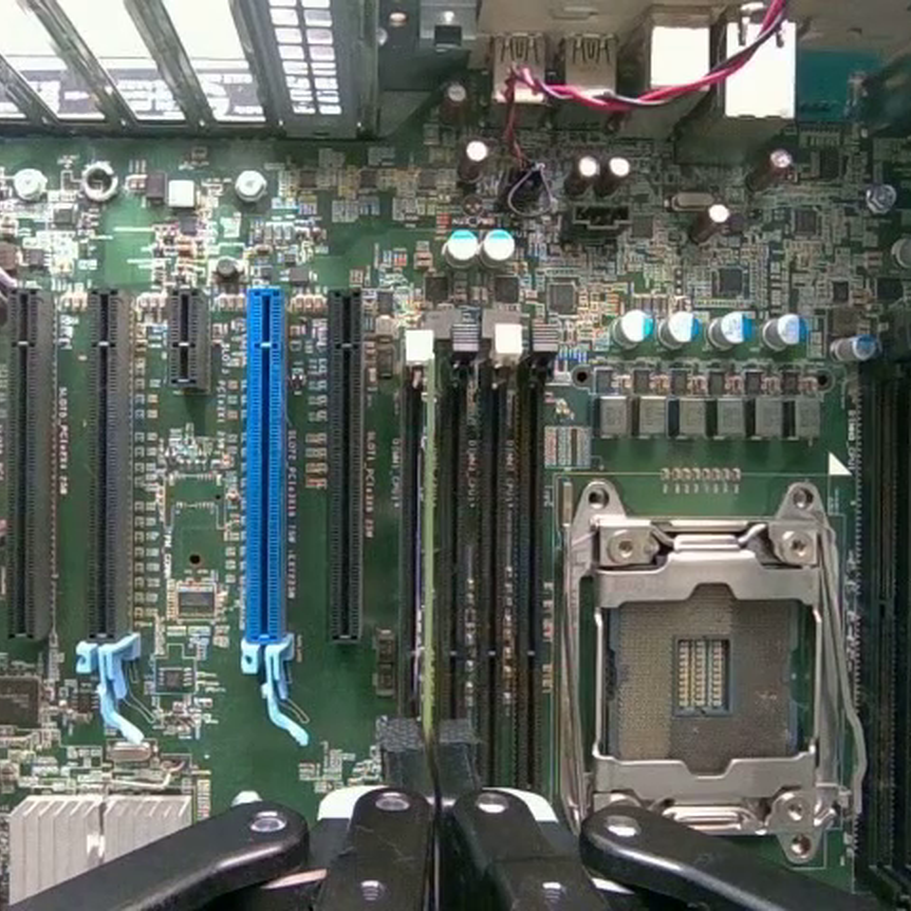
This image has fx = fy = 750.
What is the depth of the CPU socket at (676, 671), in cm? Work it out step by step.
True size: about 7.8 cm
Endpoints: (560, 671), (845, 671)
Size in the image = 845 - 560 = 285 px
Distance = focal length * true size / size in the image = 750 * 7.8 / 285 = 20.5 cm
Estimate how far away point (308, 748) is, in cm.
19.9
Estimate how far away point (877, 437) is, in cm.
20.1
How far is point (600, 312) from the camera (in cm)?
20.2
